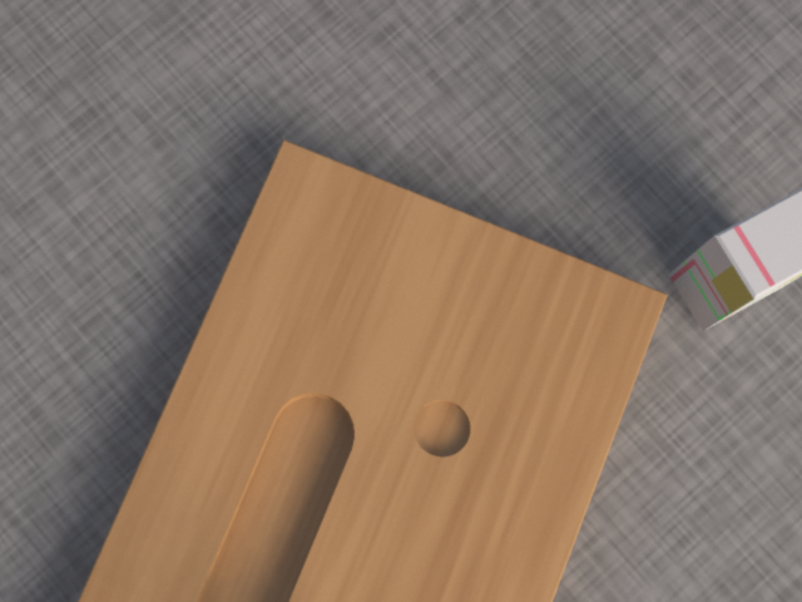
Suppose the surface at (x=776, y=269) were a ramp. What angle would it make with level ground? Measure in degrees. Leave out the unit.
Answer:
0
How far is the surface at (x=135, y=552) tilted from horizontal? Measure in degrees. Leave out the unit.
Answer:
0
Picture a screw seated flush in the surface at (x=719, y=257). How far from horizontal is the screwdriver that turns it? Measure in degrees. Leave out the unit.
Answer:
0
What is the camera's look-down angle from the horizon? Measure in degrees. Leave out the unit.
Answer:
78
